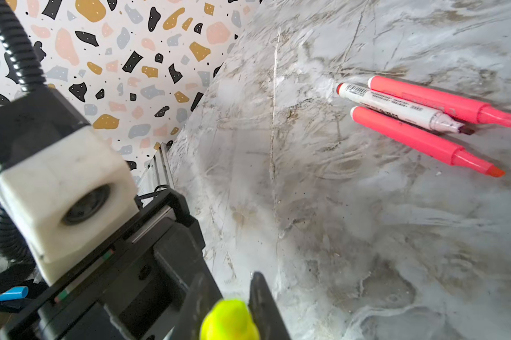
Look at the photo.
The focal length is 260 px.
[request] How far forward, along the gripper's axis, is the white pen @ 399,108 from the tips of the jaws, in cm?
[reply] Projected onto the approach axis, the distance from the fingertips to the white pen @ 399,108 comes to 14.9 centimetres.
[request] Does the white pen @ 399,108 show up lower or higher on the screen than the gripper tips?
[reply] In the image, the white pen @ 399,108 appears higher than the gripper tips.
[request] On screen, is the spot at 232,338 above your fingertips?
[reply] No.
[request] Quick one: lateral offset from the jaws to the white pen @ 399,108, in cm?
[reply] The arm's lateral step to align the jaws with the white pen @ 399,108 is 14.9 centimetres right.
